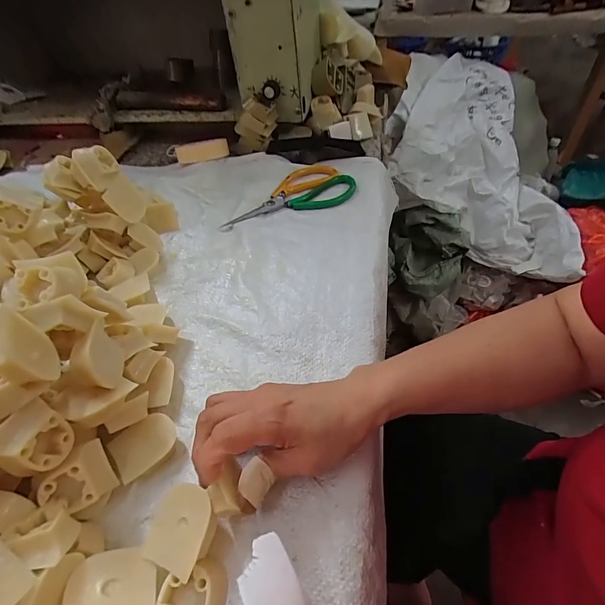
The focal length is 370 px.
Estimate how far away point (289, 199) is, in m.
0.514
